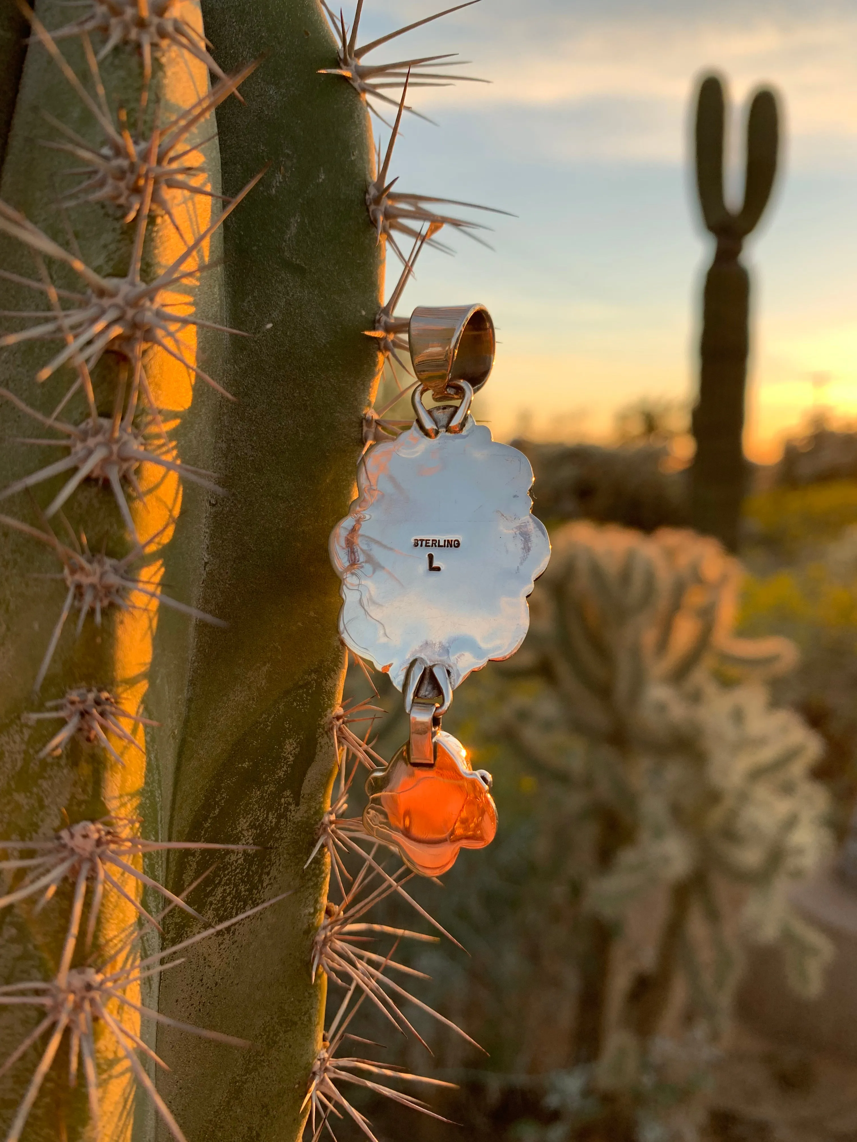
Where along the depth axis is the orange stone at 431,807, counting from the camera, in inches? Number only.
6.8
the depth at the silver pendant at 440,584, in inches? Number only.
6.8
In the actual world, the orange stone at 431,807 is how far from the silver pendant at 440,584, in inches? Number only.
1.0
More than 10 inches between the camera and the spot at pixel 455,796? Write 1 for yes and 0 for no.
0
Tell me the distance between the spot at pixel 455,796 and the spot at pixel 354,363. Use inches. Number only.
2.0
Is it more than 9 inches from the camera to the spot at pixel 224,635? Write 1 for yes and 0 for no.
0
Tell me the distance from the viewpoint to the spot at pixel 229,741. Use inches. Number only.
6.9
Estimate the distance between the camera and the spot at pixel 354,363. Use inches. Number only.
7.0
